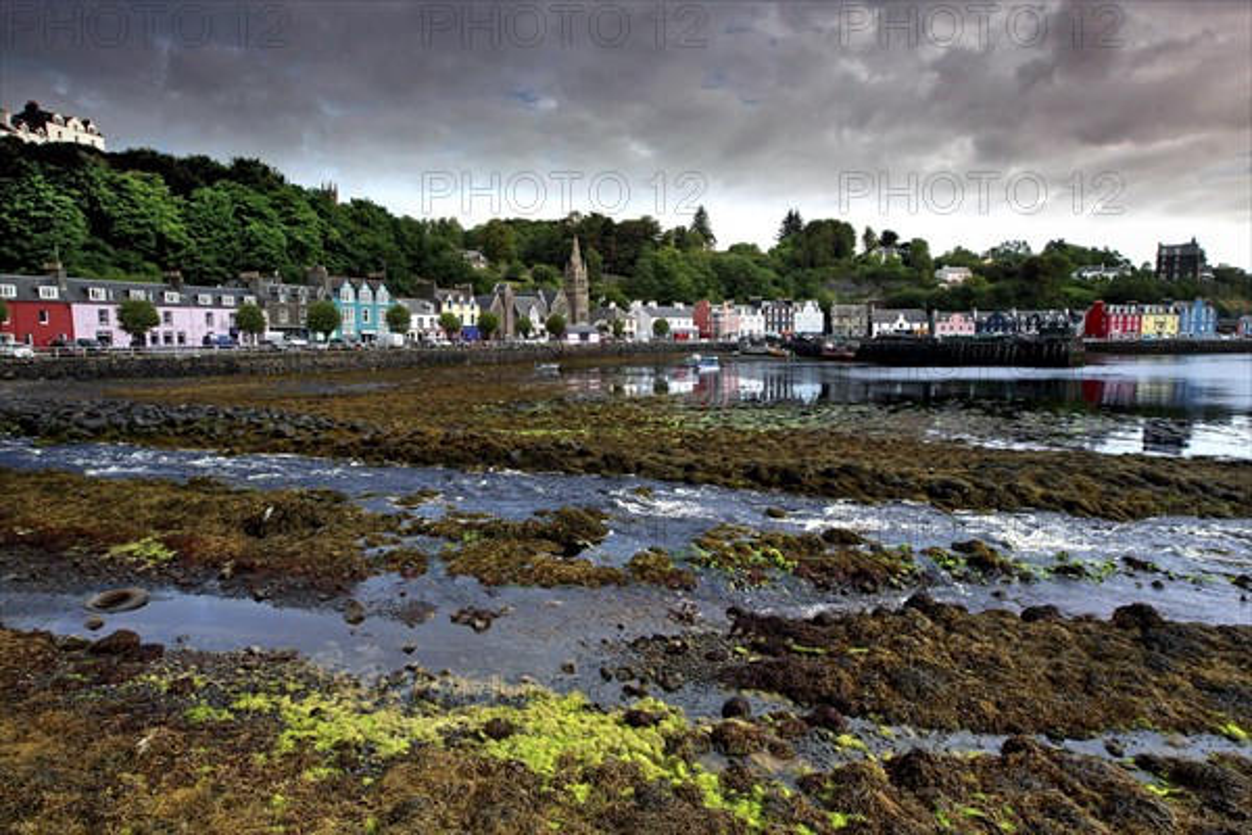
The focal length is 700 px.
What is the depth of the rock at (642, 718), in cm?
674.6
